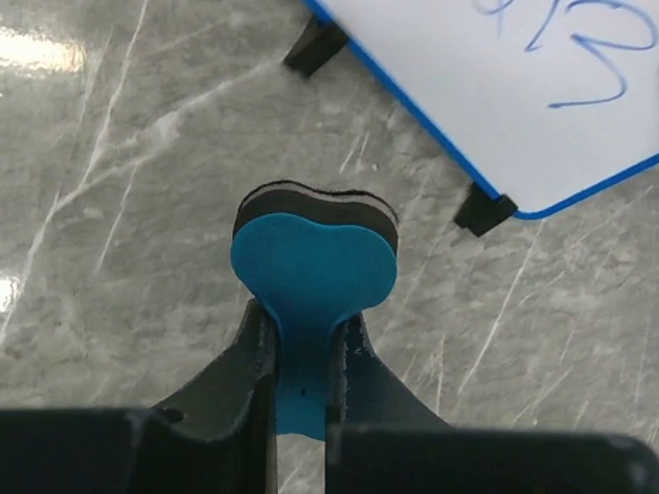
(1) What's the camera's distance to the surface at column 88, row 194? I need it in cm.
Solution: ~27.3 centimetres
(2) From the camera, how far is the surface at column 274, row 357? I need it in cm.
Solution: ~10.7 centimetres
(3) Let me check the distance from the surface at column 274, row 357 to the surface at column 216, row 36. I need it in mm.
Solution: ~222 millimetres
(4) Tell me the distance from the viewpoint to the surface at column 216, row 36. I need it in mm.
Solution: ~282 millimetres
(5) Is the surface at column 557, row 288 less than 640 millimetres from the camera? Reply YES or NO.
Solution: YES
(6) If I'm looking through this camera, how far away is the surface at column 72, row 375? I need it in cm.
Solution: ~28.6 centimetres
